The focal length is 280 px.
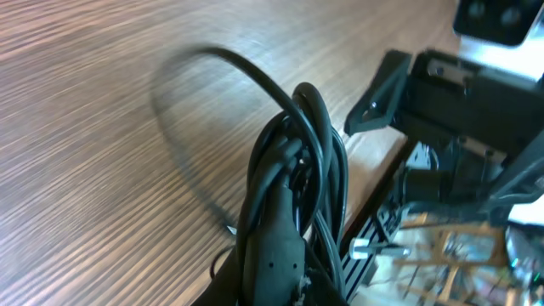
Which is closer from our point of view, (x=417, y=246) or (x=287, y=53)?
(x=287, y=53)

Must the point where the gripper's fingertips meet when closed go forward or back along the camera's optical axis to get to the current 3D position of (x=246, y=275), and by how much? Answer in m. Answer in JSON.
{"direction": "back", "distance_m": 0.029}

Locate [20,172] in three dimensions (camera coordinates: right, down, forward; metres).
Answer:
(-0.165, 0.012, 0.179)

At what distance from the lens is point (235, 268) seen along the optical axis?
0.226 feet

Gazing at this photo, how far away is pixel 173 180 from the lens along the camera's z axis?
242mm

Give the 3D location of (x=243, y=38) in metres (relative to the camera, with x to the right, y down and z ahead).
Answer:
(-0.031, -0.121, 0.289)

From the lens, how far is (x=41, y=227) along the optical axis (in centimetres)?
18.5

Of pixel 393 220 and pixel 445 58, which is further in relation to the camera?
pixel 393 220

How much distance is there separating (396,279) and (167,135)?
2.34 m

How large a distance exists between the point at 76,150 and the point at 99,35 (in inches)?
3.48

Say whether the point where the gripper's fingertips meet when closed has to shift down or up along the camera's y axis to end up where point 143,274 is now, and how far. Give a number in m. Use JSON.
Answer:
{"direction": "down", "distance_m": 0.065}

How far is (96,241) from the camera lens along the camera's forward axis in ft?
0.67

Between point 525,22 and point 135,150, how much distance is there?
0.27 m

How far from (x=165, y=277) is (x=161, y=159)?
102 millimetres

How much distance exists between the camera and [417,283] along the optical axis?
2.32 m

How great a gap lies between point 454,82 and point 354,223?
256mm

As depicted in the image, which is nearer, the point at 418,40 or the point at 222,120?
the point at 222,120

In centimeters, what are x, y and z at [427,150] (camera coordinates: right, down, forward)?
(28.1, -0.7, 49.9)

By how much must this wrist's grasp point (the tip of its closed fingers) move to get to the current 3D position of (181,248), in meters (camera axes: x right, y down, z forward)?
(-0.080, 0.051, 0.151)

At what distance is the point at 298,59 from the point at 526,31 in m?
0.22

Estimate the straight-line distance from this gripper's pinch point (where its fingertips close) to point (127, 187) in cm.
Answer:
16.9

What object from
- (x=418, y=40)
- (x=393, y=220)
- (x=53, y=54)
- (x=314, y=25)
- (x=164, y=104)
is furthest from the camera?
(x=418, y=40)

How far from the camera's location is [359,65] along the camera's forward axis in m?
0.42

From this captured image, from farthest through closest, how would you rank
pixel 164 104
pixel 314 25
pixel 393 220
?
pixel 393 220
pixel 314 25
pixel 164 104

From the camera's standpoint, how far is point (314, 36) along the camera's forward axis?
359mm

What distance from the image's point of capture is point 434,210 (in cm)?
41.0

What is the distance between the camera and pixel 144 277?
22.6 cm
